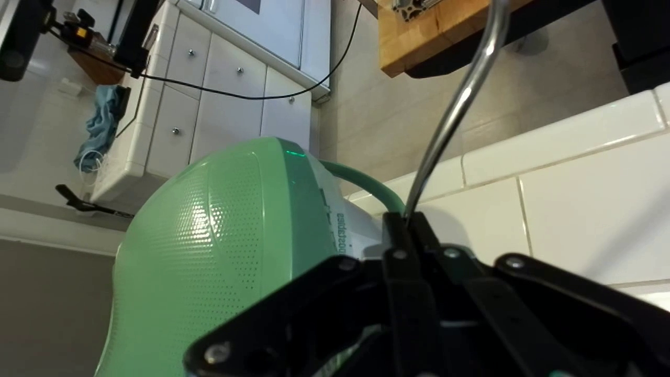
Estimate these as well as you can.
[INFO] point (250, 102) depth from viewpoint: 184 centimetres
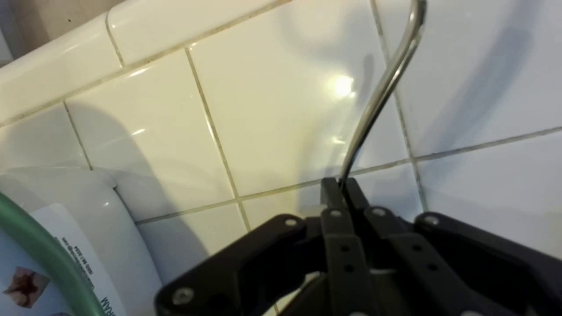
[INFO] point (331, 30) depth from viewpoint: 18 centimetres
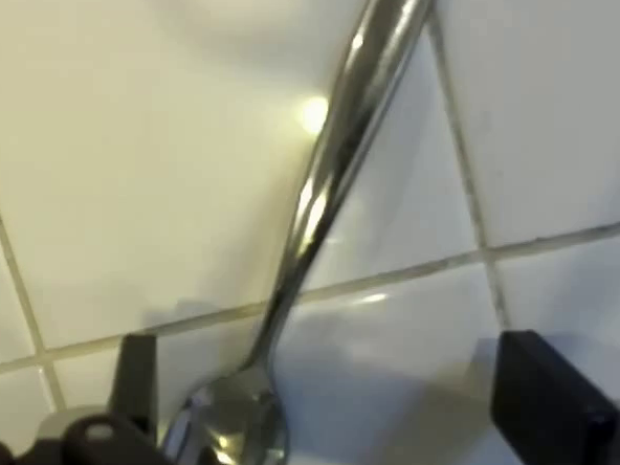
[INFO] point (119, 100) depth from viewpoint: 18 centimetres
